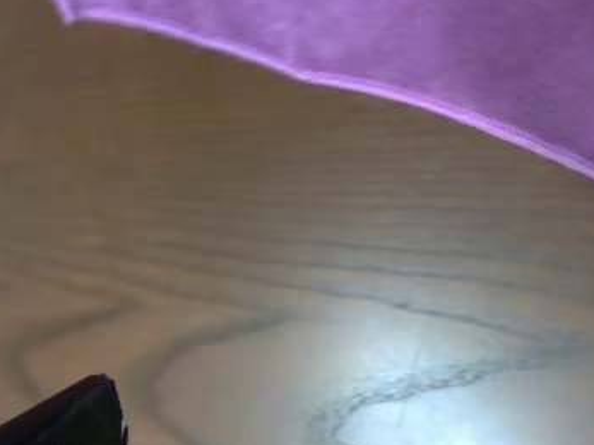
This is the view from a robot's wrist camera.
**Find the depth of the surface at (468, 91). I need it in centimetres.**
~17.9 centimeters.

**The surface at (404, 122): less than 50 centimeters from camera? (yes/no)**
Yes.

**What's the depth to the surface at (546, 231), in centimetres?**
~17.1 centimeters.

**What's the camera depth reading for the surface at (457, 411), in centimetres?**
~19.3 centimeters.

